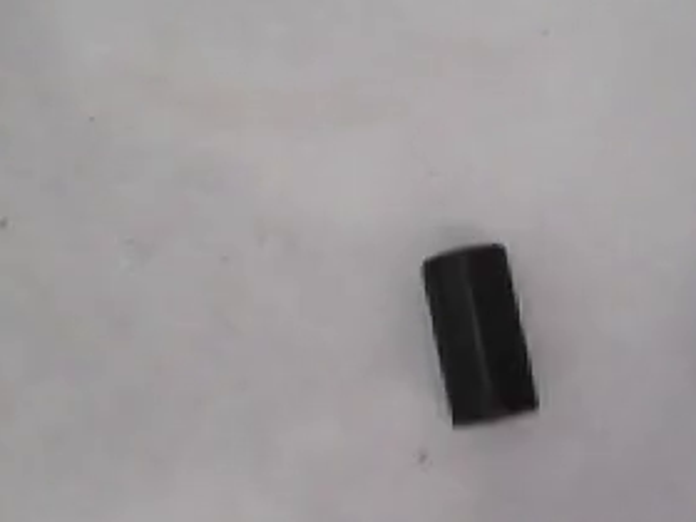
[request] From where this photo was taken, how far away is the short black sleeve at (480, 331)? In centimetres, please.
[reply] 23.6 centimeters.
[request] If I drew a straight line from the spot at (75, 436) to the short black sleeve at (480, 331), how long would it be? In centimetres, please.
[reply] 8.0 centimeters.
[request] Tell me the distance between the spot at (108, 172) and the spot at (103, 316). In centimetres, please.
[reply] 2.8 centimeters.
[request] Tell me the distance from the camera to the spot at (311, 1). In centimetres, please.
[reply] 25.1 centimeters.
